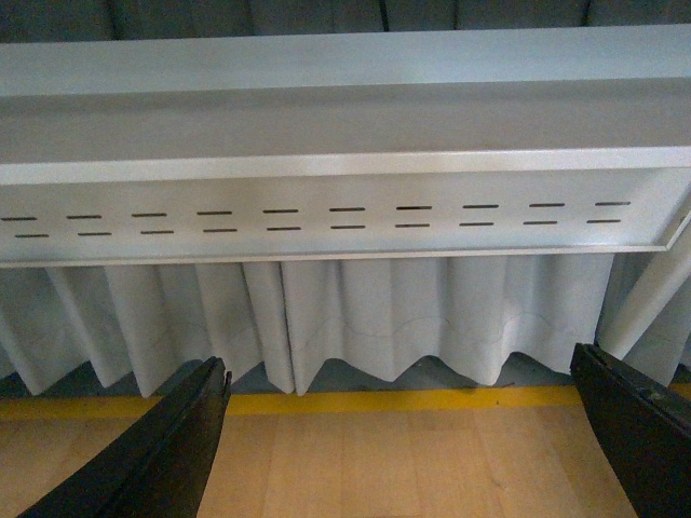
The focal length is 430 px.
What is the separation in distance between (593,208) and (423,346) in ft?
1.040

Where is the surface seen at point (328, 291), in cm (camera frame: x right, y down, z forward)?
(-2.6, 4.2, 65.7)

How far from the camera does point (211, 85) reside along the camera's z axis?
539 millimetres

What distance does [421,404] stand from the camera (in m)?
0.807

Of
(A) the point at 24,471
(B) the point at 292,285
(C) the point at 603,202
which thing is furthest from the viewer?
(A) the point at 24,471

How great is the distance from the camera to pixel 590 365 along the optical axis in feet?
0.300

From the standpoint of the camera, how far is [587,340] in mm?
681

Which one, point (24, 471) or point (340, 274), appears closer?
point (340, 274)

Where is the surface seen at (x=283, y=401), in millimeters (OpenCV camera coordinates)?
(-120, 264, 820)

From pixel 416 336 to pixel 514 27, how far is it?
1.498ft

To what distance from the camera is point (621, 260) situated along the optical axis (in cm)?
77.9

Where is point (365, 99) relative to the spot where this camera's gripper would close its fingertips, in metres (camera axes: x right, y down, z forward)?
(0.015, -0.219, 0.413)

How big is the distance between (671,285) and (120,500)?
79.4cm

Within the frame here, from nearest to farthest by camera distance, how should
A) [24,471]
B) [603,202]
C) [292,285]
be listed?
1. [603,202]
2. [292,285]
3. [24,471]

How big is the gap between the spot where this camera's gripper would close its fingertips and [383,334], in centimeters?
62.4

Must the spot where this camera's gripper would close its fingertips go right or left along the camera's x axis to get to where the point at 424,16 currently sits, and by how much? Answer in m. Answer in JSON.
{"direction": "right", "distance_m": 0.083}

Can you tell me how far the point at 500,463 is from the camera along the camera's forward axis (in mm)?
705

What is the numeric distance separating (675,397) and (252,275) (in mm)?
650

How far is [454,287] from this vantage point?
0.752 meters

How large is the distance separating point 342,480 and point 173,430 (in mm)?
694

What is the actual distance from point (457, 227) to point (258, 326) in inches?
13.99

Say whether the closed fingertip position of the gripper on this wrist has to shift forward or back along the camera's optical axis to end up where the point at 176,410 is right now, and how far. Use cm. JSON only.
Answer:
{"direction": "back", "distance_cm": 2.2}

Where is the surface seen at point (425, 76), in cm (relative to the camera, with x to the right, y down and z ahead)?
(10.0, -23.5, 53.4)

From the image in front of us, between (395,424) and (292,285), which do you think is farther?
(395,424)

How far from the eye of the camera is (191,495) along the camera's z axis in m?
0.082

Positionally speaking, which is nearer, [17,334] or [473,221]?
[473,221]

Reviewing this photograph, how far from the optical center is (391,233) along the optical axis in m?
0.626
